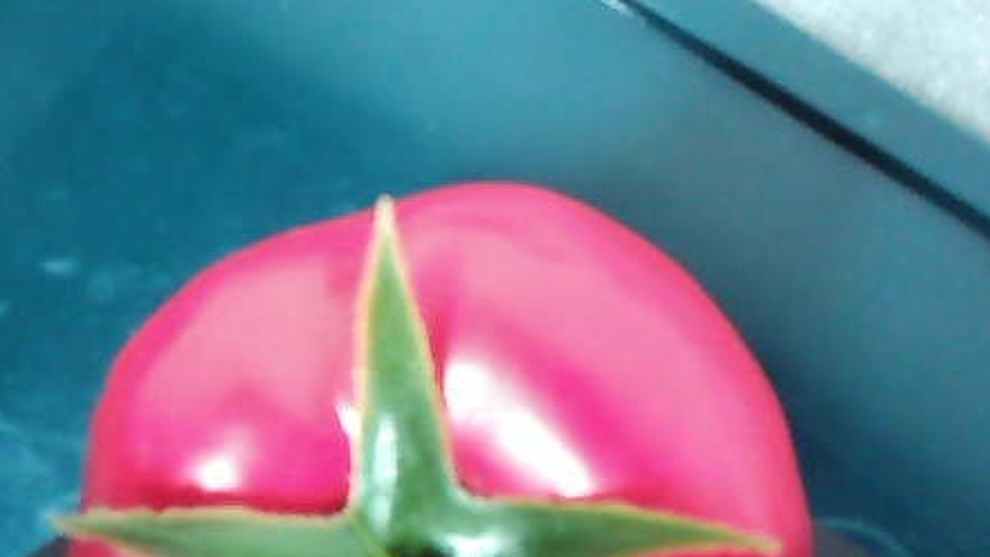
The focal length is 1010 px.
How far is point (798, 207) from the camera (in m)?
0.15
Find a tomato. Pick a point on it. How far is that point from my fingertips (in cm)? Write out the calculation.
Where the fingertips would meet: pixel (447, 521), depth ~ 12.3 cm
Tomato: pixel (445, 528), depth ~ 7.2 cm
Forward = object depth - fingertip depth = 7.2 - 12.3 = -5.1 cm
Right of the fingertips ~ -0.1 cm
Down from the fingertips ~ -1.2 cm
Straight-line distance = sqrt(forward**2 + right**2 + down**2) = sqrt((-5.1)**2 + (-0.1)**2 + (-1.2)**2) = 5.2 cm
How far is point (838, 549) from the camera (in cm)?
10.3
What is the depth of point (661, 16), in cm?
15.1
